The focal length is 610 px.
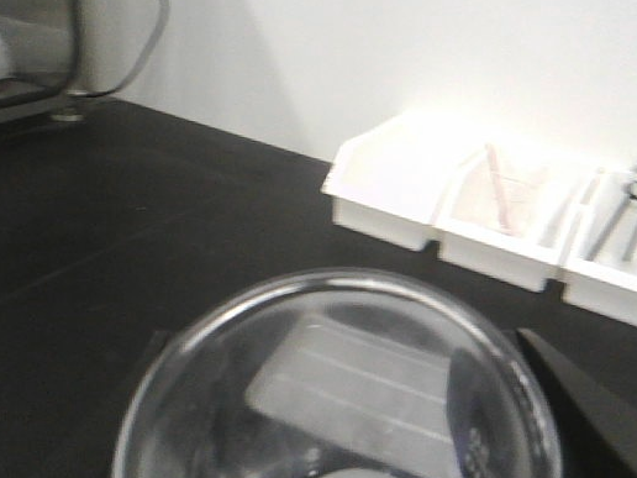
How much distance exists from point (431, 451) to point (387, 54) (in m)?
0.903

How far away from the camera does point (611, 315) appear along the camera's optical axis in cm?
69.9

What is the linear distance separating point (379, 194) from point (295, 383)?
2.701 ft

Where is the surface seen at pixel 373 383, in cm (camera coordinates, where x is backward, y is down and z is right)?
(-11.3, 2.6, 1.0)

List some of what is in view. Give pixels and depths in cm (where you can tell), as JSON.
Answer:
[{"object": "silver tray", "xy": [356, 388], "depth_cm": 11.3}, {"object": "clear beaker", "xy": [332, 287]}]

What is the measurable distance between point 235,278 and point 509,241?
12.68 inches

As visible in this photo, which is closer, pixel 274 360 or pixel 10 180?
pixel 274 360

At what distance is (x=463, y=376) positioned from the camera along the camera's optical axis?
10.5 cm

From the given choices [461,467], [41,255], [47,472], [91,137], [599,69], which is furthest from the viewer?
[91,137]

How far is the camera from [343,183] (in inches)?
32.24

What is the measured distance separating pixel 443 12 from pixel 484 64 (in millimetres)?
96

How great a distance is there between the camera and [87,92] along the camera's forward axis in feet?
3.671

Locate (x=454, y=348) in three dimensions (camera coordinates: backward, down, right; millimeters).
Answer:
(-105, 19, 23)

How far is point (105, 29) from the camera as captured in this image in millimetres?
1197

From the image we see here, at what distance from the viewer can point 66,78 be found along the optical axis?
1072 mm

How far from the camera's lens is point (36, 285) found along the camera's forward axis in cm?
66.4

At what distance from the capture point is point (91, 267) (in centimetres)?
70.5

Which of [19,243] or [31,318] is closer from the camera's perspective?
[31,318]
